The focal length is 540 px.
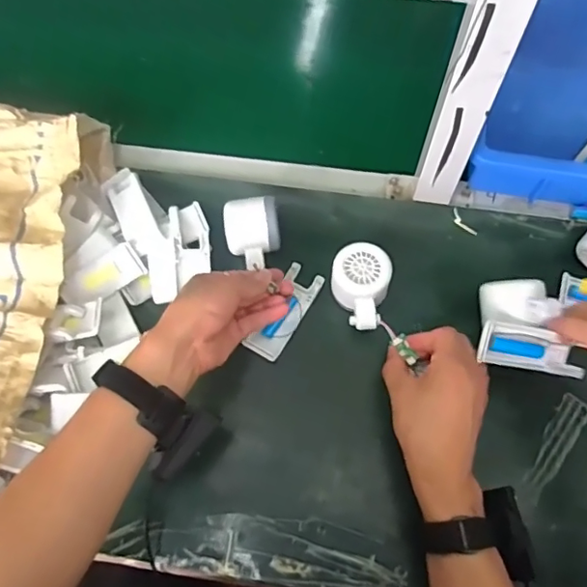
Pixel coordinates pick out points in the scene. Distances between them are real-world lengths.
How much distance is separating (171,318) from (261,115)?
0.53 metres

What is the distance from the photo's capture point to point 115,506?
15.94 inches

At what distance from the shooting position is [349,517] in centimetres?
49.1

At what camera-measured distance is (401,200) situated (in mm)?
620

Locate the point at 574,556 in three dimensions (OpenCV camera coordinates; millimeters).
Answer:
(276, 258, 527)

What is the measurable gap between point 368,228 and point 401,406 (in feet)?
0.74

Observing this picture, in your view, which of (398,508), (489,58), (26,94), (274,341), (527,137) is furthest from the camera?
(26,94)

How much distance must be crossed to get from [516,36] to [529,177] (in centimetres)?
27.2

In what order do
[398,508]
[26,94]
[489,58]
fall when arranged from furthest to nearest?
1. [26,94]
2. [398,508]
3. [489,58]

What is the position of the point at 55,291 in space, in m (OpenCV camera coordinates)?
(-0.239, -0.002, 0.540)

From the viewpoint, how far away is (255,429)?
525mm

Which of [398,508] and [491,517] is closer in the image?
[491,517]

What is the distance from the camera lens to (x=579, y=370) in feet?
1.63

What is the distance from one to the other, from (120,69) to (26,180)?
0.842ft

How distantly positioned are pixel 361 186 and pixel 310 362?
222 mm

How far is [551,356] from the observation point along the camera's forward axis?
0.49m

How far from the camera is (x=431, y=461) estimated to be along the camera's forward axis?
16.73 inches

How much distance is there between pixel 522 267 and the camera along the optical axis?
23.00 inches

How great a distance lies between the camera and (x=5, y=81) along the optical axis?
2.395 feet

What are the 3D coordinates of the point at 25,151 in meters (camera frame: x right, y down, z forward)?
(-0.290, -0.154, 0.581)

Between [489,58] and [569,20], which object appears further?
[569,20]

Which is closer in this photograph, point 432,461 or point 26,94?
point 432,461

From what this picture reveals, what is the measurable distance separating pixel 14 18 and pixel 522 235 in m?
0.70
